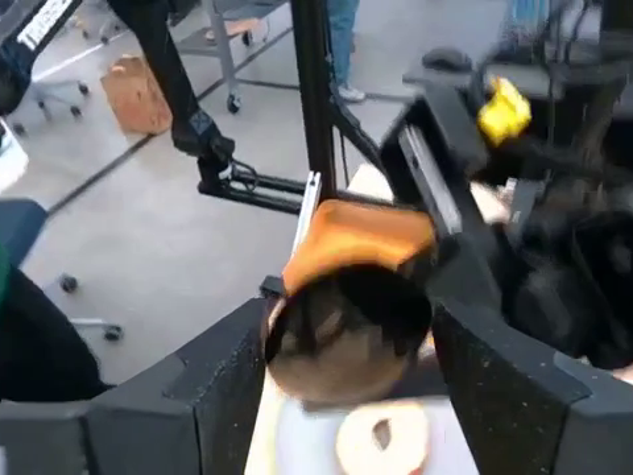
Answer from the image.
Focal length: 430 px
Operator: Estimate the camera's range to the spot at (579, 351). Reply in plain English.
Robot: Measured from the camera, the spot at (579, 351) is 14.8 centimeters away.
Operator: What is the depth value of the spot at (603, 339)? Reply in plain English.
Robot: Seen from the camera, the spot at (603, 339) lies at a depth of 14.9 centimeters.
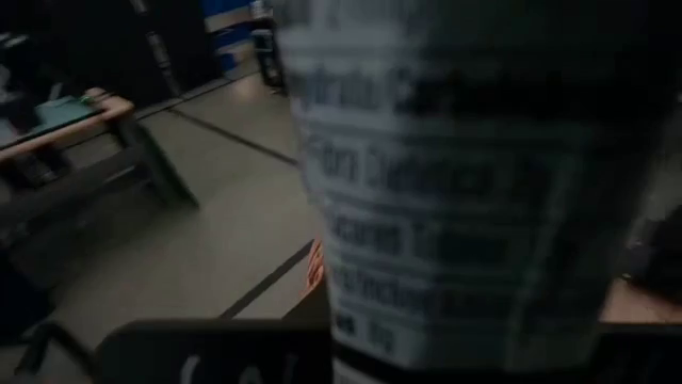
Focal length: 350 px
Operator: Estimate the camera's range to the spot at (225, 253). Reply in plain English.
Robot: Measured from the camera, the spot at (225, 253) is 222.6 centimeters away.
Operator: What is the depth value of the spot at (55, 286)? Reply in plain English.
Robot: Seen from the camera, the spot at (55, 286) lies at a depth of 214.9 centimeters.
